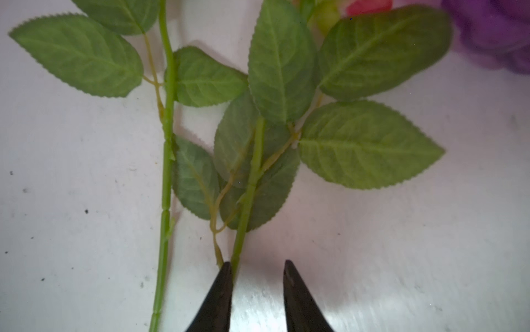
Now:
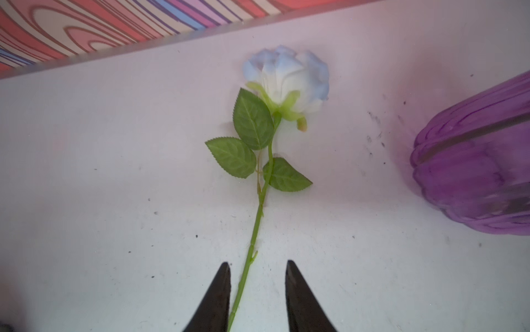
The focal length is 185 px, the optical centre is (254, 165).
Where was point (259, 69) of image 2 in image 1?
out of view
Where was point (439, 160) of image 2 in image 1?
out of view
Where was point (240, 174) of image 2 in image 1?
[110, 91]
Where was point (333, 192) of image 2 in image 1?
hidden
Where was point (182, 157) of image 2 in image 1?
[44, 92]
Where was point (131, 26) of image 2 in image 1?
out of view
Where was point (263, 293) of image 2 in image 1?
[196, 276]
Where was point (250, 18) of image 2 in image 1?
out of view
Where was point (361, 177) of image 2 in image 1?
hidden
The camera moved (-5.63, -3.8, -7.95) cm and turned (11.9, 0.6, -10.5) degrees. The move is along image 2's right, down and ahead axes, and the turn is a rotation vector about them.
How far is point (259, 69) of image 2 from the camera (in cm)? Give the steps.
Same point in image 1: out of view, so can't triangulate
Depth ≈ 17.8 cm
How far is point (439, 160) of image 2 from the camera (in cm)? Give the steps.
Same point in image 1: out of view, so can't triangulate
Depth ≈ 15.1 cm
